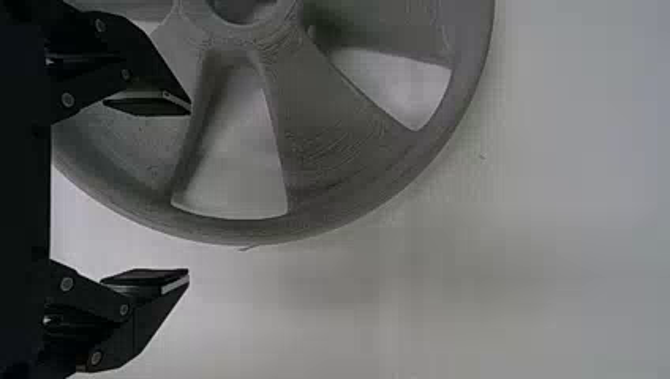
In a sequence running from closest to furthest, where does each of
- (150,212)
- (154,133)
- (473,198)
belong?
(150,212)
(154,133)
(473,198)

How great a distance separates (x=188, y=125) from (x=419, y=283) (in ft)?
0.62

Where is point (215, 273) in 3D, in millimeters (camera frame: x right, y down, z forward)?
(-85, 57, 240)

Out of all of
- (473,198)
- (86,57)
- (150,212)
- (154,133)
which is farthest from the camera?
(473,198)

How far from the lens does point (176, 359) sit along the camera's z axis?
242 millimetres

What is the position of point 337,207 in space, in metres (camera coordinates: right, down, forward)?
(0.000, 0.009, 0.199)

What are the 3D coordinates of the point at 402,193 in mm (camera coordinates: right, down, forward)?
(46, 1, 240)

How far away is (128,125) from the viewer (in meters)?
0.21

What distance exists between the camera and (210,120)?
234mm

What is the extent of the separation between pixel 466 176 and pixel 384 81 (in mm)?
88

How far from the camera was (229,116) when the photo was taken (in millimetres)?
234

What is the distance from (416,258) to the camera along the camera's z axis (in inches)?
9.45

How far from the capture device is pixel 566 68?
9.44 inches

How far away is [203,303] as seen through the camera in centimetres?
24.1

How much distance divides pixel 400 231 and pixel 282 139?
10.3 cm

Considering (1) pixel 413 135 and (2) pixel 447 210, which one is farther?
(2) pixel 447 210

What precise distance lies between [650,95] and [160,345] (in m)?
0.39

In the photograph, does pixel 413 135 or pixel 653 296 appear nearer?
pixel 413 135

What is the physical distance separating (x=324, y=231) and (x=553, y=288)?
17.3 cm

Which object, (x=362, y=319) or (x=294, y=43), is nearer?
(x=294, y=43)

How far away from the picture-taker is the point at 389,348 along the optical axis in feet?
0.79

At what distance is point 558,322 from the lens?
24.1cm

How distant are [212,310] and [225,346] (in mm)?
28
